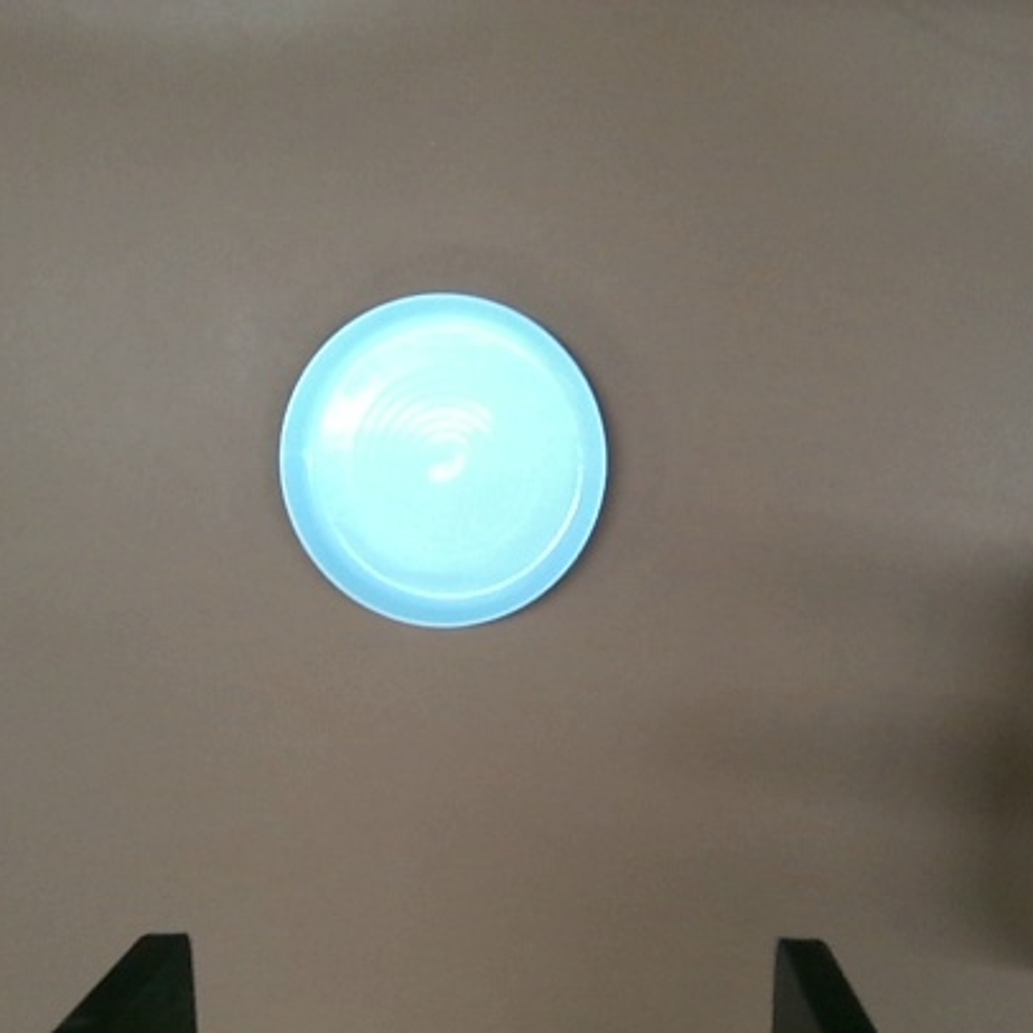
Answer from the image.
the light blue plate breadth: 7.3 inches
